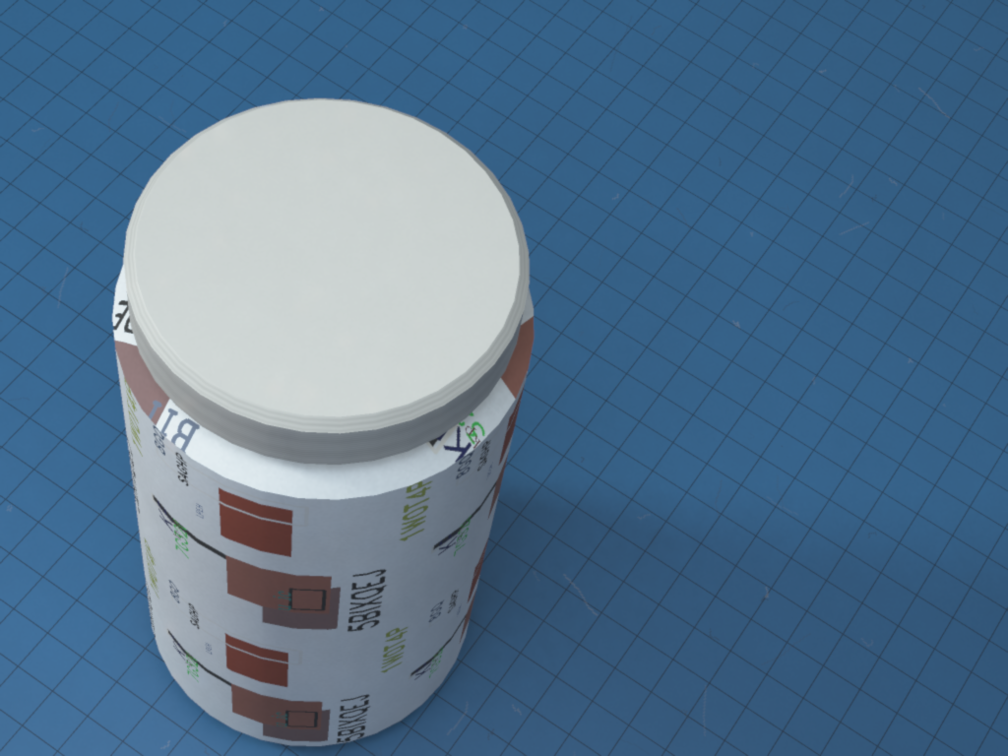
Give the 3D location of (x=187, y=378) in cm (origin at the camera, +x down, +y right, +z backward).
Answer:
(0.0, -5.2, -30.8)

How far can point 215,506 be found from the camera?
0.332 metres

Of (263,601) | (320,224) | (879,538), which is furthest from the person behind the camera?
(879,538)

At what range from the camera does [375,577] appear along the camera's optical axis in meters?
0.352

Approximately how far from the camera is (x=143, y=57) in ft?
1.743

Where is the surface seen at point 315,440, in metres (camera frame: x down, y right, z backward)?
(0.010, -0.031, -0.309)

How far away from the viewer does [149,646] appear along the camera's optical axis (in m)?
0.441

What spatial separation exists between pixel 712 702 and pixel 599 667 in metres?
0.028

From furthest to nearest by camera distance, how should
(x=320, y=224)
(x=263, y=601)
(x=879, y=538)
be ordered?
(x=879, y=538)
(x=263, y=601)
(x=320, y=224)

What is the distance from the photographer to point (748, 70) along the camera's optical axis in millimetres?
554

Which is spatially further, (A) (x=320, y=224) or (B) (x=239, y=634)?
(B) (x=239, y=634)

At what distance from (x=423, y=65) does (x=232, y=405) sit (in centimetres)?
25.4

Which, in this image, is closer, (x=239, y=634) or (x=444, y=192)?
(x=444, y=192)

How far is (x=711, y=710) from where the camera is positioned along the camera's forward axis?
0.448m

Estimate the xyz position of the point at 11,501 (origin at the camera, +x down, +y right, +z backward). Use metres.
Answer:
(0.030, -0.121, -0.456)

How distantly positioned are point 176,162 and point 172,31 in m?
0.221

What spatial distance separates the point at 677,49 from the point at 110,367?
0.642 feet

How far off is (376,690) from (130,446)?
86mm

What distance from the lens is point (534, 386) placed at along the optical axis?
48.9 centimetres

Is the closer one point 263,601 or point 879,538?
point 263,601

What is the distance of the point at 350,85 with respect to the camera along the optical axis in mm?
534

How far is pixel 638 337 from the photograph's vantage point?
0.501 metres

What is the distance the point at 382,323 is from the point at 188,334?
33mm
